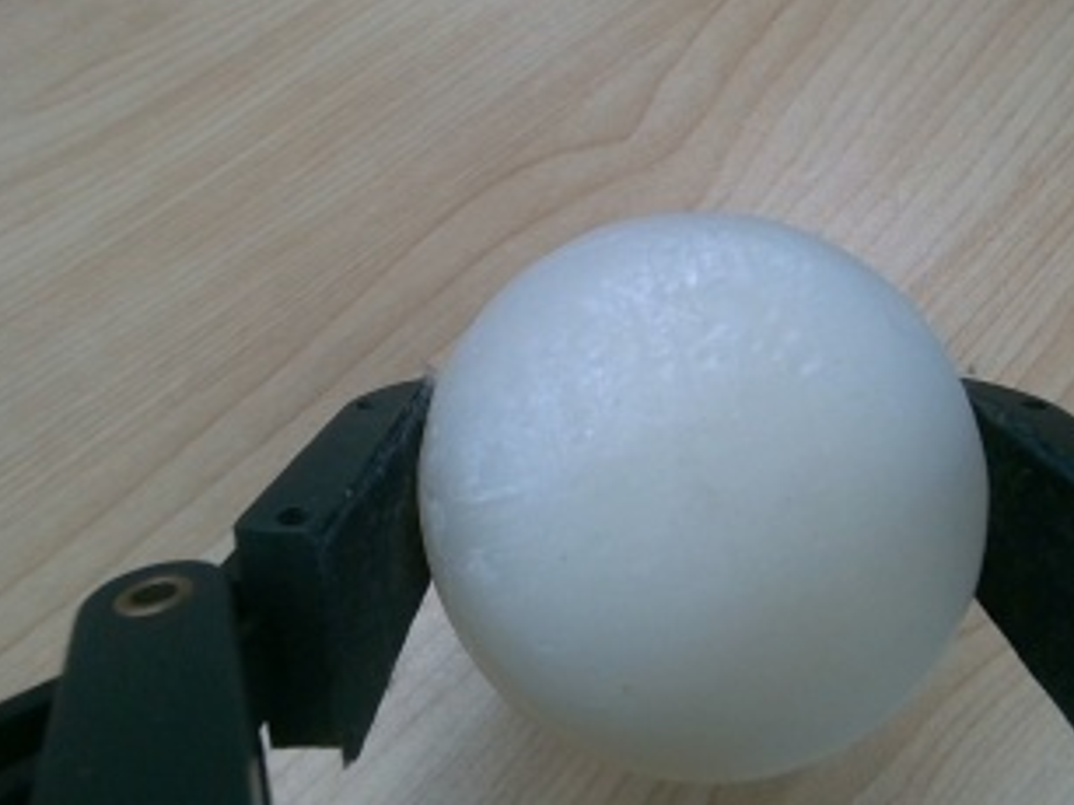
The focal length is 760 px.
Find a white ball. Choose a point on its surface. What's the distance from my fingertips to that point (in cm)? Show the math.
Where the fingertips would meet: pixel (673, 435), depth ≈ 11.4 cm
White ball: pixel (704, 463), depth ≈ 7.4 cm
Forward = object depth − fingertip depth = 7.4 − 11.4 = -4.0 cm
Right of the fingertips ≈ 0.0 cm
Down from the fingertips ≈ 0.0 cm
Straight-line distance = √(forward² + right² + down²) = √((-4.0)² + 0.0² + 0.0²) = 4.0 cm
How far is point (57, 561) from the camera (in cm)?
15.4
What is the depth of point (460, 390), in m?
0.083
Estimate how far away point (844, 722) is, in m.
0.076
